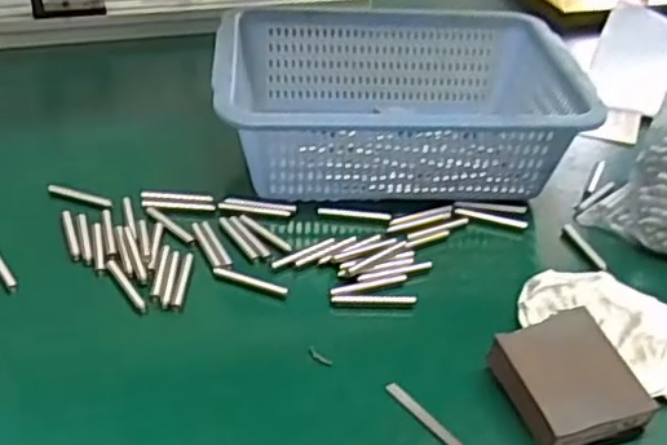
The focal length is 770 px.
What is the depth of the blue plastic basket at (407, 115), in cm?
67.9
